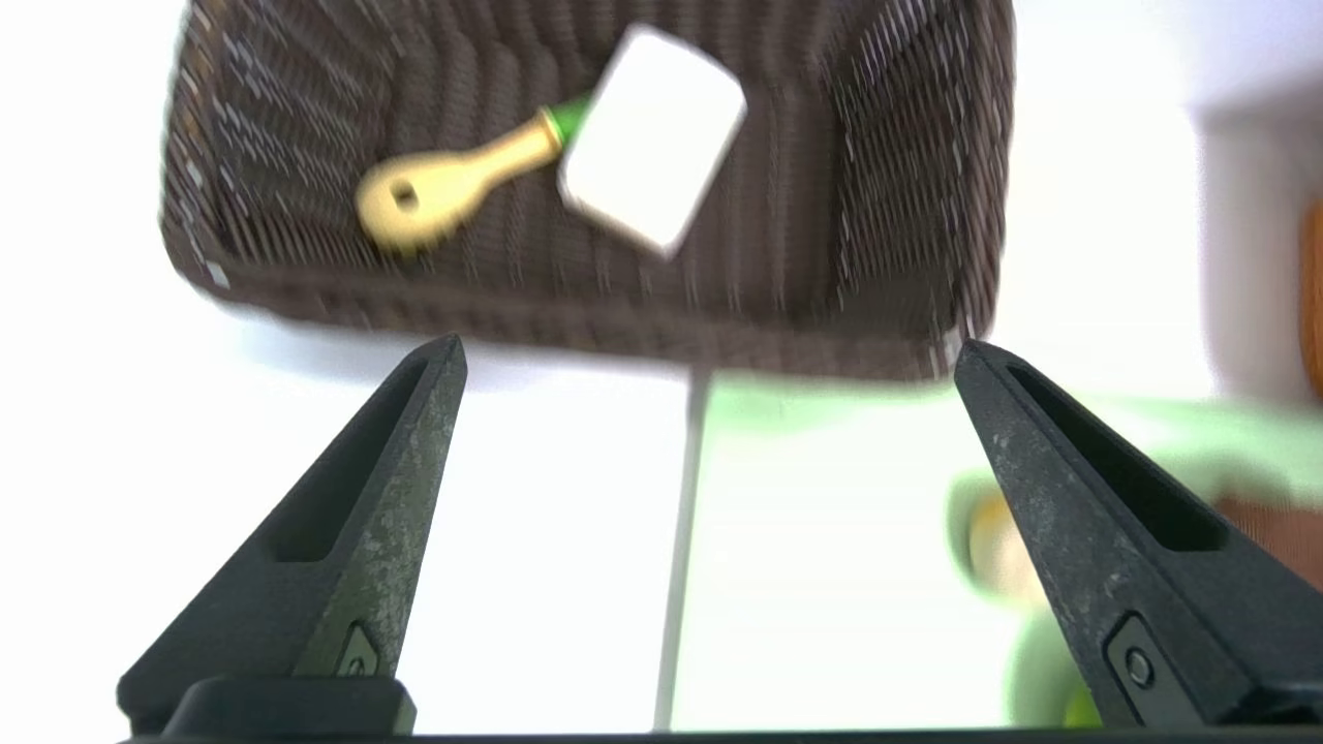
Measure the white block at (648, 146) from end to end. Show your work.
Physical span ≈ 9.3 cm
Edges: (607, 228), (697, 50)
Span in the image = √((697 - 607)² + (228 - 50)²) = 199 px
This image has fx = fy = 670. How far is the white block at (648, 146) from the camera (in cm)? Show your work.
Distance from the camera = focal length · physical span / span in the image = 670 · 9.3 / 199 = 31.3 cm
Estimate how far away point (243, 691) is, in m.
0.058
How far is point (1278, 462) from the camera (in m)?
0.349
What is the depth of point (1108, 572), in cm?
7.9
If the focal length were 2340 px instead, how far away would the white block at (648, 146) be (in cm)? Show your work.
Distance from the camera = focal length · physical span / span in the image = 2340 · 9.3 / 199 = 109.4 cm
